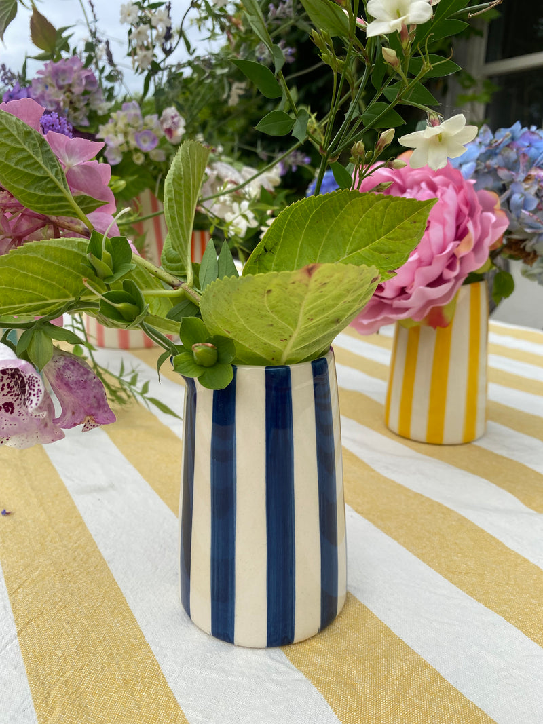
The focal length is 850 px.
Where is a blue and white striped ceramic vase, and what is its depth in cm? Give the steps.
Location: (264, 504)
Endpoints: (258, 645), (269, 367)
Span in pixels = √((269 - 258)² + (645 - 367)²) = 278 px
True span ≈ 14.7 cm
Depth = focal length × true span / span in pixels = 850 × 14.7 / 278 = 44.9 cm
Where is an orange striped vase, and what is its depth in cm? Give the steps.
Location: (442, 376)
Endpoints: (419, 440), (478, 281)
Span in pixels = √((478 - 419)² + (440 - 281)²) = 170 px
True span ≈ 14.6 cm
Depth = focal length × true span / span in pixels = 850 × 14.6 / 170 = 73.0 cm
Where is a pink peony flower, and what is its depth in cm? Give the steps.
Location: (436, 247)
Endpoints: (368, 334), (463, 177)
Span in pixels = √((463 - 368)² + (334 - 177)²) = 184 px
True span ≈ 14.0 cm
Depth = focal length × true span / span in pixels = 850 × 14.0 / 184 = 64.7 cm
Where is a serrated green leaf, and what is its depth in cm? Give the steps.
Location: (342, 231)
Endpoints: (256, 246), (427, 217)
Span in pixels = √((427 - 256)² + (246 - 217)²) = 173 px
True span ≈ 8.5 cm
Depth = focal length × true span / span in pixels = 850 × 8.5 / 173 = 41.8 cm
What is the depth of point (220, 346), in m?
0.414
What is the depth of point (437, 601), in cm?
51.3
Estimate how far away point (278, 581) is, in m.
0.452
